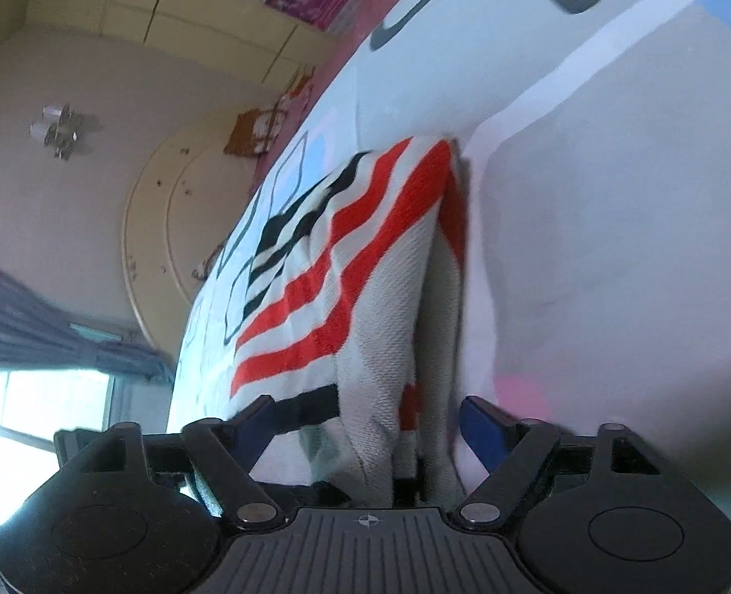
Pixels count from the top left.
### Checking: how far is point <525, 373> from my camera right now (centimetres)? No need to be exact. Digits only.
13

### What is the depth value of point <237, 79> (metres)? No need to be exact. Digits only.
2.27

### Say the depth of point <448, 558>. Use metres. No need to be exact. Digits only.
0.05

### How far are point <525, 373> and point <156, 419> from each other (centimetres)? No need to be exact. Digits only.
155

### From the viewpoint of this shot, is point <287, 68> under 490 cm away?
yes

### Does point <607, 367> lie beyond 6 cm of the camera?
yes

